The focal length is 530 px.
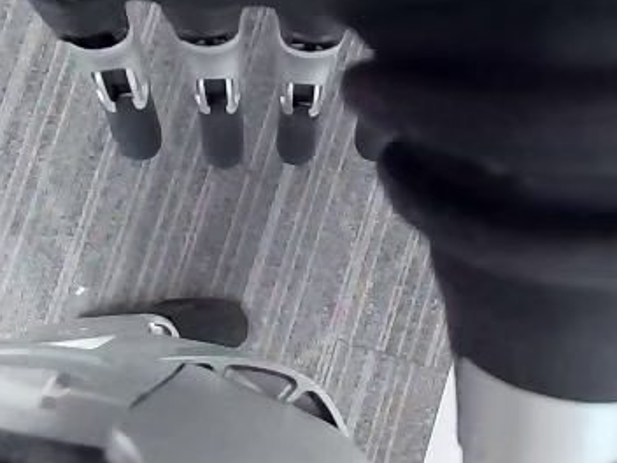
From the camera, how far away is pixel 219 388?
110 millimetres

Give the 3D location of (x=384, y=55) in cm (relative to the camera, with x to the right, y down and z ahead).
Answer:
(0.9, -2.0, 5.9)

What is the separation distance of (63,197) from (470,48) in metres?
0.51

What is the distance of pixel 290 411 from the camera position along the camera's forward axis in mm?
109

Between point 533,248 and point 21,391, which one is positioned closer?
point 533,248

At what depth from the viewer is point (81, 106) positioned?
1.594 ft

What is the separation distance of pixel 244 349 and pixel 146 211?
0.17m

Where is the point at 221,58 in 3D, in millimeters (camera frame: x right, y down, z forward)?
(-28, -57, 171)

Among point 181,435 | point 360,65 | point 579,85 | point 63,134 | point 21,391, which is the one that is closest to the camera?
point 579,85

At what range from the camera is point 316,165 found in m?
0.52

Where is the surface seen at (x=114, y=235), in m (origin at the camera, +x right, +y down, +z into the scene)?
(-0.181, 0.003, 0.504)

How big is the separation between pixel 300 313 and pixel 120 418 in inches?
17.36

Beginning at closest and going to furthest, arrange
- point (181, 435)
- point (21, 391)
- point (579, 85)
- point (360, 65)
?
1. point (579, 85)
2. point (360, 65)
3. point (181, 435)
4. point (21, 391)

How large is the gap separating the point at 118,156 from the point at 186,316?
164 mm

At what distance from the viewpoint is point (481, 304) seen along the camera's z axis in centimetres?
6.9

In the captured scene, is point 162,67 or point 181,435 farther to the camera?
point 162,67

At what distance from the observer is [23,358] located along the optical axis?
14.2 centimetres

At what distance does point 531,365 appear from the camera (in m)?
0.07

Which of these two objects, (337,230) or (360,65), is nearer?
(360,65)

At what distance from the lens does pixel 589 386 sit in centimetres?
6.6

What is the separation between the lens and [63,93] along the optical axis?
483 millimetres

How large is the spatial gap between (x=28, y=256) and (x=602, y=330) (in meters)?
0.52

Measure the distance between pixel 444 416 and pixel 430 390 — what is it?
33 mm
